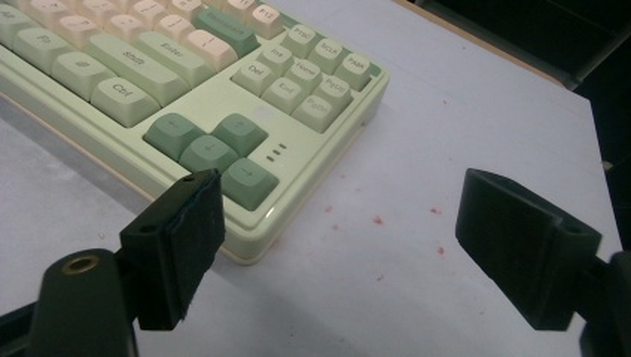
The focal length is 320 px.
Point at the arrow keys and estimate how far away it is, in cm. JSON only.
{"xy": [212, 145], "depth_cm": 13.3}
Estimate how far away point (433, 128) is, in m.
0.24
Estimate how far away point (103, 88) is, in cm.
13.6
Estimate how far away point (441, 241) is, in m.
0.18
